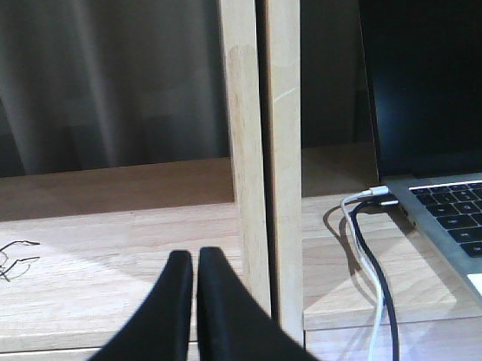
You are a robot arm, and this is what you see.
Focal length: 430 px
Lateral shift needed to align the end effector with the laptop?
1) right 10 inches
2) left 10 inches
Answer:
1)
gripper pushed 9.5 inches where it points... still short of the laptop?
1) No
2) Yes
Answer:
2)
